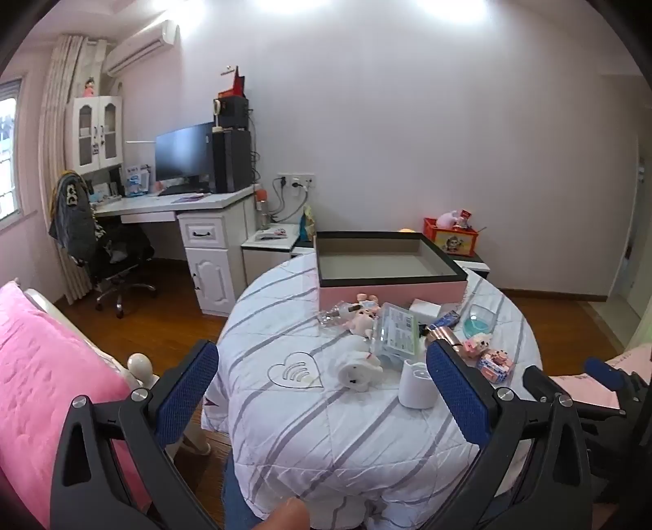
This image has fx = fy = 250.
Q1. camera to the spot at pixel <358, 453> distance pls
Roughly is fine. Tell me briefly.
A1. Depth: 0.20 m.

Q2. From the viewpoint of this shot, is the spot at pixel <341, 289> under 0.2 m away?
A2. No.

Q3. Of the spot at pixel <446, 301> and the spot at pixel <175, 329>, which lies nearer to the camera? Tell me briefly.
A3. The spot at pixel <446, 301>, by the look of it.

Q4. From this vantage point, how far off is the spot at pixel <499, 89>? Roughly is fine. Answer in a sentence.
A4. The spot at pixel <499, 89> sits about 1.04 m away.

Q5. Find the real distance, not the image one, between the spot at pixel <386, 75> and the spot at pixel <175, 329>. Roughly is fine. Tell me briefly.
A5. roughly 2.06 m

